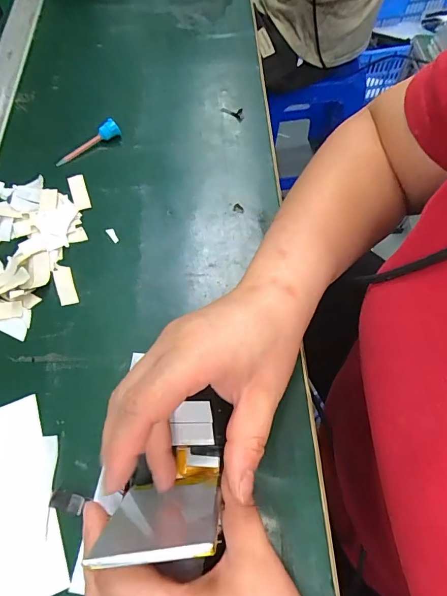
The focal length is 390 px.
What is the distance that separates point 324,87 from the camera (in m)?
0.958

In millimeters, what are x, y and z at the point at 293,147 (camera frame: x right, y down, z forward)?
(260, -559, 1452)

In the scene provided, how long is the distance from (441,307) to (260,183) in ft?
0.810

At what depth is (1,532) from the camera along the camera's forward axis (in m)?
0.263

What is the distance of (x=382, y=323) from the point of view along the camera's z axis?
244 mm

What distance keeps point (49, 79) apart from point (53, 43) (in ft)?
0.252

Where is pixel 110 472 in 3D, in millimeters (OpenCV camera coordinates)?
(-53, 82, 183)

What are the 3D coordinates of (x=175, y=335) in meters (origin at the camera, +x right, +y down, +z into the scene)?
(-0.026, 0.020, 0.208)

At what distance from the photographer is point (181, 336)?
0.204m

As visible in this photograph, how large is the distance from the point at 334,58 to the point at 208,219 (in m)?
0.740

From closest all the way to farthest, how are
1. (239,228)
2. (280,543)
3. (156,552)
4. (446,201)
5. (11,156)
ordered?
(156,552) < (446,201) < (280,543) < (239,228) < (11,156)

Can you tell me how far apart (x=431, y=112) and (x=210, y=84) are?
29.9cm

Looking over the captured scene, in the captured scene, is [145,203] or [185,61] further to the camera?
[185,61]

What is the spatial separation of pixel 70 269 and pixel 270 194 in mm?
208

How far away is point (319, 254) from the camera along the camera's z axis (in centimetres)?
25.9

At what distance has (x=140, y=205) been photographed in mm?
385

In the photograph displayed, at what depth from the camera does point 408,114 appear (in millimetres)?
273

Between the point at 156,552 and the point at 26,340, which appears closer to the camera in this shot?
the point at 156,552

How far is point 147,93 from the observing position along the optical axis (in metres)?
0.471

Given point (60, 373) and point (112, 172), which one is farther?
point (112, 172)

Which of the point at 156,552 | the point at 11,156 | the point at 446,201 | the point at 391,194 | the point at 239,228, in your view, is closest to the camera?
the point at 156,552

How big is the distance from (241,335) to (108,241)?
215 millimetres

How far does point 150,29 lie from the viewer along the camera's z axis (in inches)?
20.80
